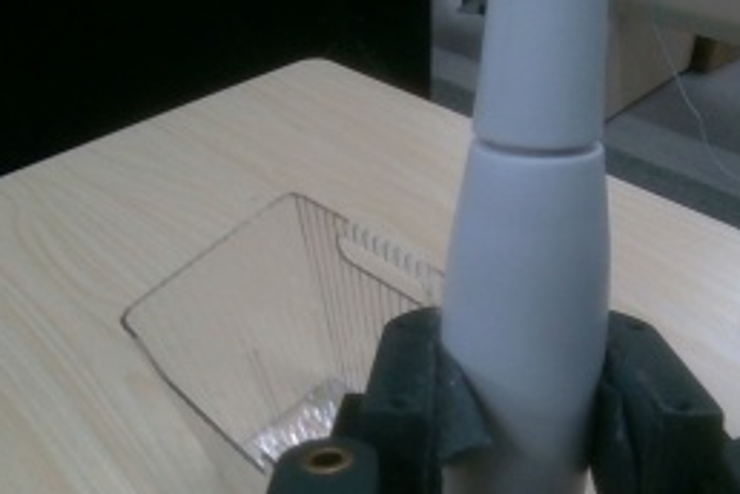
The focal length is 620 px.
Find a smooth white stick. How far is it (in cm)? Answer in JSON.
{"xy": [526, 285], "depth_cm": 8.3}
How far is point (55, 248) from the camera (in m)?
0.436
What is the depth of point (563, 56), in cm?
7.6
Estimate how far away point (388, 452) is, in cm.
7.4
